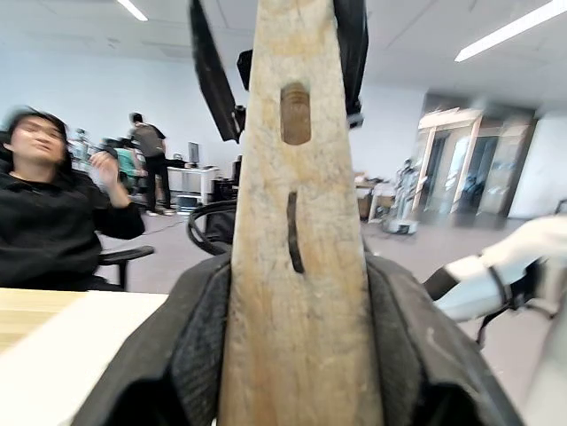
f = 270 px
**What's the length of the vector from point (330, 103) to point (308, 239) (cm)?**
5.1cm

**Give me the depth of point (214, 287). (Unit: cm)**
7.1cm

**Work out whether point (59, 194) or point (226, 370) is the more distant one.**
point (59, 194)

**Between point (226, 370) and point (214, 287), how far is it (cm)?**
2.1cm

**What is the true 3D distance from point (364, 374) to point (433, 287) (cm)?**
31.3cm

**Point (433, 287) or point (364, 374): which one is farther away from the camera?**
point (433, 287)

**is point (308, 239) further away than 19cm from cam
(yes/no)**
no

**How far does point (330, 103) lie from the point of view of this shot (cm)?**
9.5cm

